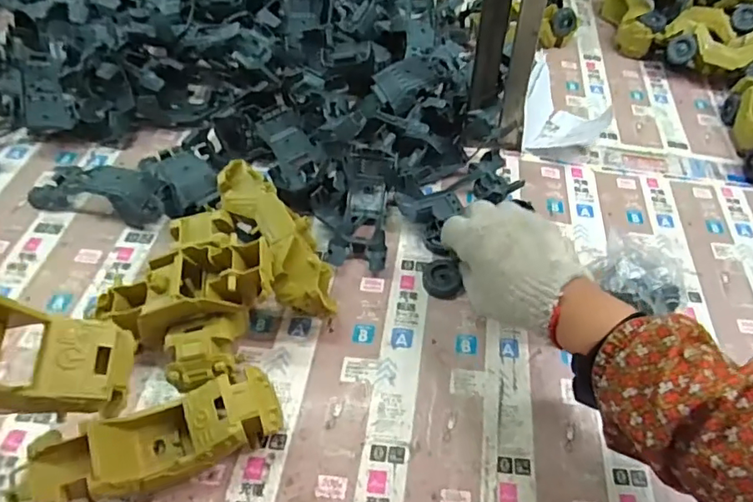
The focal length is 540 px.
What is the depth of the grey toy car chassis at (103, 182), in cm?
56.5
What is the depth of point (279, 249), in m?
0.474
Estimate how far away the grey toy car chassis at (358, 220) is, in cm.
56.4
